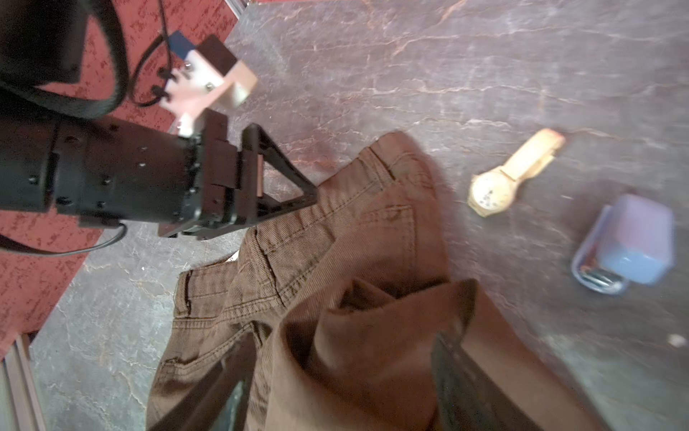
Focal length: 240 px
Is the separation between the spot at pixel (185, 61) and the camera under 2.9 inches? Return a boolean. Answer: False
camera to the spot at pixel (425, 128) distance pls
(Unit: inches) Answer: 10.1 inches, roughly.
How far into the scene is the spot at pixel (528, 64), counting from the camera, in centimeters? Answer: About 23.7 centimeters.
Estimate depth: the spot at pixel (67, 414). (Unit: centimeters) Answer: Estimated at 32.1 centimeters.
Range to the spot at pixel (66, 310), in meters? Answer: The spot at pixel (66, 310) sits about 0.397 meters away.
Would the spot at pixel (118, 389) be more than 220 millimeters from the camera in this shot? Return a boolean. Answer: True
